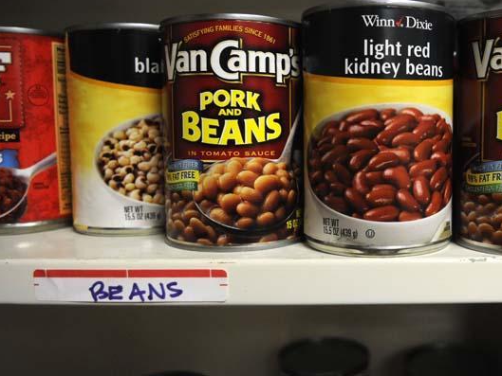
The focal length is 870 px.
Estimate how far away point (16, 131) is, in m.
0.436
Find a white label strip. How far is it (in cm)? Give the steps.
Pixel: (132, 284)
Opposite edges: (33, 284), (227, 286)
Span in the image = √((227 − 33)² + (286 − 284)²) = 194 px
True span ≈ 8.7 cm
Distance = focal length × true span ÷ span in the image = 870 × 8.7 ÷ 194 = 39.0 cm
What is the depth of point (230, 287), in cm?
39.1
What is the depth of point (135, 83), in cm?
43.5
